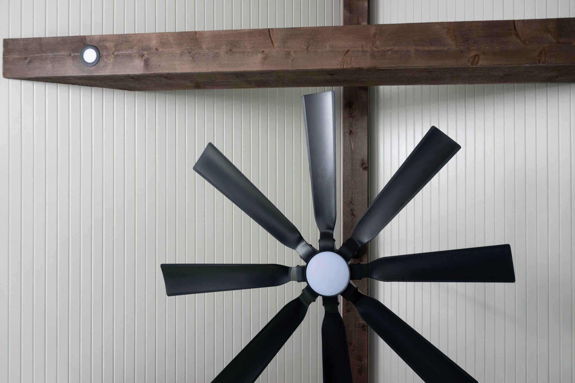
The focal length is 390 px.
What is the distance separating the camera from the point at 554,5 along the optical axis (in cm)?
204

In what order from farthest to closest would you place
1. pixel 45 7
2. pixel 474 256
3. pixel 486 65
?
pixel 45 7, pixel 486 65, pixel 474 256

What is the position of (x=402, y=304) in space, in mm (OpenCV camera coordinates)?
(738, 724, 2525)

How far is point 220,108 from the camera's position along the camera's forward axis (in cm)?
244

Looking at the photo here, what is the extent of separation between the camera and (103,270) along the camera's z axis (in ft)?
7.00

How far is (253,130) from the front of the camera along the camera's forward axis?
2.53 m

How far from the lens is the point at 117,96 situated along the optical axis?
2180 millimetres

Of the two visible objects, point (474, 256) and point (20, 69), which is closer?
point (474, 256)

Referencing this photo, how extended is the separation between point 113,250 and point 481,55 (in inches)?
81.2

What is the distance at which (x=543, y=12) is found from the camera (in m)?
2.06

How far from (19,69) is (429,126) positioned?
226 centimetres

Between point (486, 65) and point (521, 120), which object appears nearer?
point (486, 65)

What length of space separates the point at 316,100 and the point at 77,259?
1.52 metres

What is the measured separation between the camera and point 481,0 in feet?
7.39

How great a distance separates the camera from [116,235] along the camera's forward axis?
217 centimetres

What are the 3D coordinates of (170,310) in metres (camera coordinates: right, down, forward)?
(-0.67, 0.69, 2.28)

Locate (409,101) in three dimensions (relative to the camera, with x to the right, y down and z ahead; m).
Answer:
(0.78, -0.58, 2.54)

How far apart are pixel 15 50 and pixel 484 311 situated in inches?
111

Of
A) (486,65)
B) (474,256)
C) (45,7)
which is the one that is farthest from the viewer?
(45,7)

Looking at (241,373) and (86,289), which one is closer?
(241,373)

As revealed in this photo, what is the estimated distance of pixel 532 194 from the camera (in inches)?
84.0

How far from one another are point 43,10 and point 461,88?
2.34 m

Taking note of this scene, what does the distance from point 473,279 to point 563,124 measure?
1200 millimetres
